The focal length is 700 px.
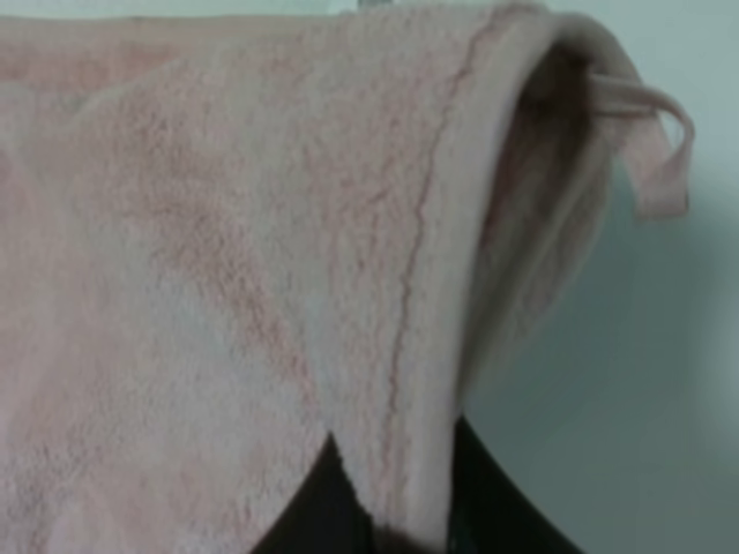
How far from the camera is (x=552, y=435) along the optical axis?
0.794ft

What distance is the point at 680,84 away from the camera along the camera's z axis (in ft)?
0.791

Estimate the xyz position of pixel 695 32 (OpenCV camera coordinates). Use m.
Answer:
(0.110, -0.083, 0.241)

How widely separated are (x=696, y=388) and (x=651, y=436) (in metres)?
0.022

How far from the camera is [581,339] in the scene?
0.796 ft

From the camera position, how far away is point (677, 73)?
0.792ft

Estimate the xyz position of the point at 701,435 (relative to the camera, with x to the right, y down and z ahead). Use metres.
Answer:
(0.110, 0.053, 0.237)

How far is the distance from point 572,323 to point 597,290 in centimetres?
1.4

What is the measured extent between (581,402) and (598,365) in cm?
1.4

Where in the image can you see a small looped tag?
[651,150]

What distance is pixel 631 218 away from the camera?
242mm

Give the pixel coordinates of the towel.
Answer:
[416,232]

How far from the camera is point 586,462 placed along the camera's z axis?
238 millimetres

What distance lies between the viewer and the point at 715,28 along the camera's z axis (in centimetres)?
24.0

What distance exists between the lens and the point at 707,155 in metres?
0.240
